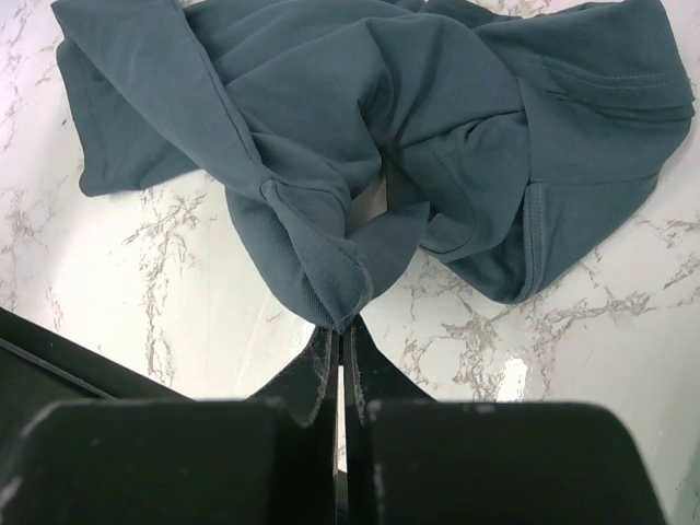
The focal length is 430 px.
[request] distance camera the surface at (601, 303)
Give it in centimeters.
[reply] About 25.5 cm.
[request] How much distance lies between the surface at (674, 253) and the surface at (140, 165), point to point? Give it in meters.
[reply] The distance is about 0.382 m.
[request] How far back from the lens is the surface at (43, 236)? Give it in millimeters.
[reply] Roughly 381 mm from the viewpoint.
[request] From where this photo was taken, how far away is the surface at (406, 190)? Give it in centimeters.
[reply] The surface at (406, 190) sits about 28.1 cm away.
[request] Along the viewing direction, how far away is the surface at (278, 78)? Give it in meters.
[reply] Depth: 0.252 m.
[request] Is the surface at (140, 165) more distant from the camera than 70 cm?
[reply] no
